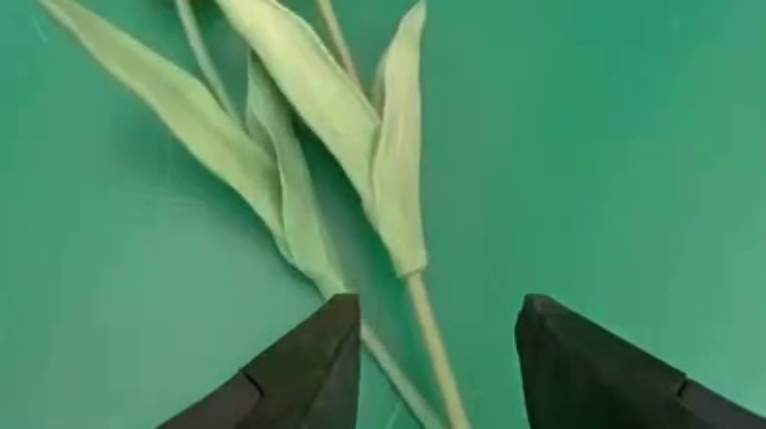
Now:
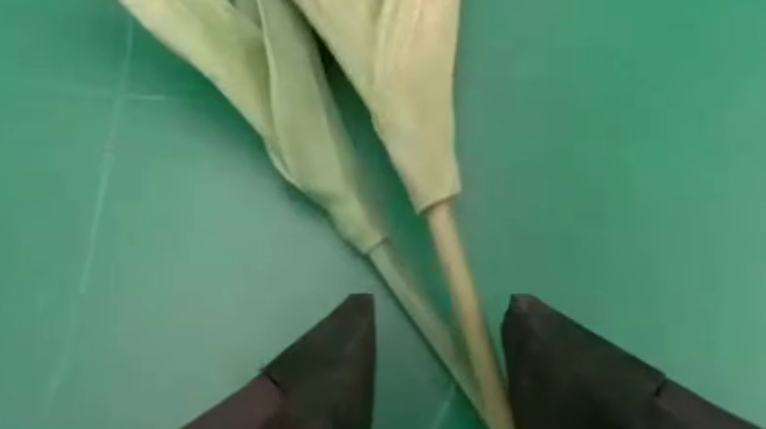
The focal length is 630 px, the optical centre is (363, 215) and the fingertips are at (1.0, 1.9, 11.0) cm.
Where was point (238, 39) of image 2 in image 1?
[257, 166]
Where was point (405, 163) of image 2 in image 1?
[390, 240]
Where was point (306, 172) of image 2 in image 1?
[303, 257]
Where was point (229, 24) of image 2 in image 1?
[252, 154]
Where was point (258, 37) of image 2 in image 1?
[271, 164]
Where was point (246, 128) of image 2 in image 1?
[260, 226]
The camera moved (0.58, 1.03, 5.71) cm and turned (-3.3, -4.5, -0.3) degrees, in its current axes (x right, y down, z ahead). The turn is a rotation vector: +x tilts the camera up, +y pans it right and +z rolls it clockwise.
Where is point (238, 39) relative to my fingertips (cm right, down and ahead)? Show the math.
Match in image 1: (257, 166)
Lens distortion: small
Corrected for the turn = (257, 166) rotated by (3.3, 4.5, 0.3) degrees = (307, 130)
Shift in y = 130 − 39 = 91 px
Pixels from centre = 130 − 215 = -85 px
Depth = (focal length × move down − pixels from centre × move ahead) ÷ shift = (630 × 1.03 − (-85) × 5.71) ÷ 91 = (648.9 − (-485.35)) ÷ 91 = 1134.25 ÷ 91 = 12.5 cm
Right of the camera = (x − centre x) × depth ÷ focal length = (238 − 363) × 12.5 ÷ 630 = -2.5 cm
Down from the camera = (y − centre y) × depth ÷ focal length = (39 − 215) × 12.5 ÷ 630 = -3.5 cm
Offset = (right, down, depth) − fingertips = (-2.5, -3.5, 12.5) − (1.0, 1.9, 11.0) = (-3.5, -5.4, 1.5) cm
Would closing now pinch that exact spot? no
